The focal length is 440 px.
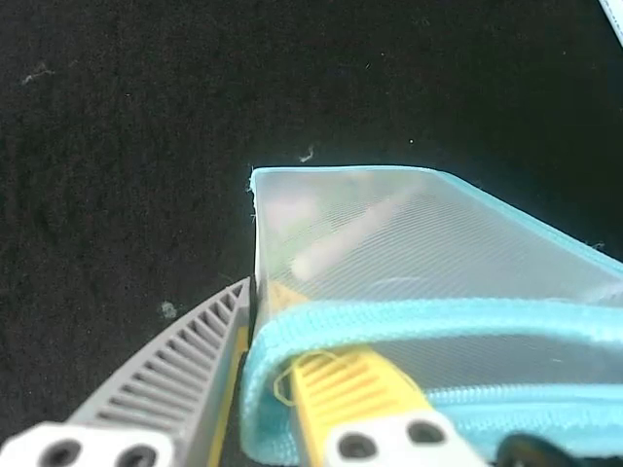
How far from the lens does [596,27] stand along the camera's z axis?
300 mm

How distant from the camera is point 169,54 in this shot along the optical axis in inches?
11.71

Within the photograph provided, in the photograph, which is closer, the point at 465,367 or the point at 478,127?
the point at 465,367

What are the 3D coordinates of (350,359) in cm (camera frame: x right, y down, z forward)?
(1.1, 2.9, 9.9)

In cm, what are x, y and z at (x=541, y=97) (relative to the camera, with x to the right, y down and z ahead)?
(16.0, -8.6, 29.5)

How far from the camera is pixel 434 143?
0.957ft

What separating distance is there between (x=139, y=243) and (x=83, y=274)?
0.040 meters

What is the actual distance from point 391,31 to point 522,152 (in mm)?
118

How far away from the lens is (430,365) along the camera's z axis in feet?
0.396

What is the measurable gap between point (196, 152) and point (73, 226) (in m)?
0.091

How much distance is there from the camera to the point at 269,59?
0.976ft

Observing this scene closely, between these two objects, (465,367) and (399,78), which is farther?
(399,78)

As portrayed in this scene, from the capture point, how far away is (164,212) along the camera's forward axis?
0.286 metres

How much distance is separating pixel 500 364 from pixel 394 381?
0.048m

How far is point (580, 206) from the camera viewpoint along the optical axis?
0.288m

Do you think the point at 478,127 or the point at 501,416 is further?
the point at 478,127

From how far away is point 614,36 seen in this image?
11.77 inches

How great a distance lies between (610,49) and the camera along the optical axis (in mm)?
298

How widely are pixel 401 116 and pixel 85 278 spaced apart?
0.229 metres

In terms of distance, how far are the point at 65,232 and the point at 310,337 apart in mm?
239

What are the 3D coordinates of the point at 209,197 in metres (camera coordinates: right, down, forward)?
(-0.059, -0.020, 0.287)
